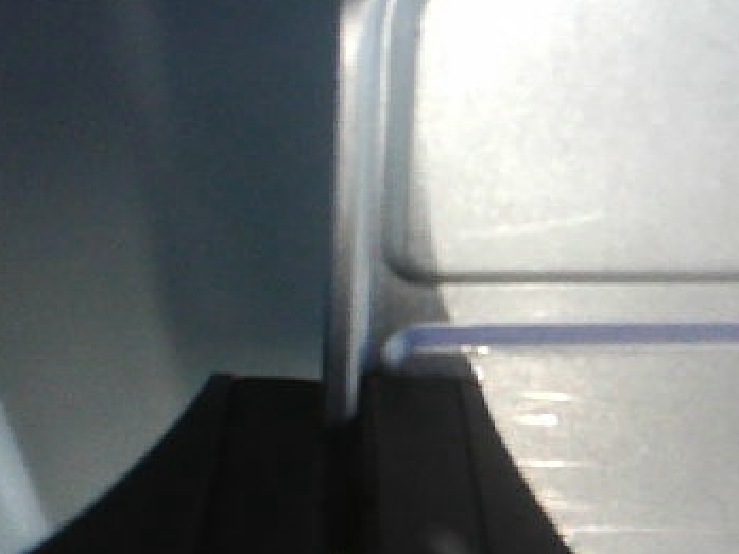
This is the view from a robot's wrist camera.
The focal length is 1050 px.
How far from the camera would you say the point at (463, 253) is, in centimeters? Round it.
13
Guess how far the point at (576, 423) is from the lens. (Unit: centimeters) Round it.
14
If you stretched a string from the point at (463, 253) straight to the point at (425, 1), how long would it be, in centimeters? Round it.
3
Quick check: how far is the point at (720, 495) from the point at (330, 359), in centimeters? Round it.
7
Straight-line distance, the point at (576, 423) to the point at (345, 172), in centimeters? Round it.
5
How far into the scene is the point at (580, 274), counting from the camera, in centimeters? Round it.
13
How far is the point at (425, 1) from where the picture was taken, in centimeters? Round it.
12
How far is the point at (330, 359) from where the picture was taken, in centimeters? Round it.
12
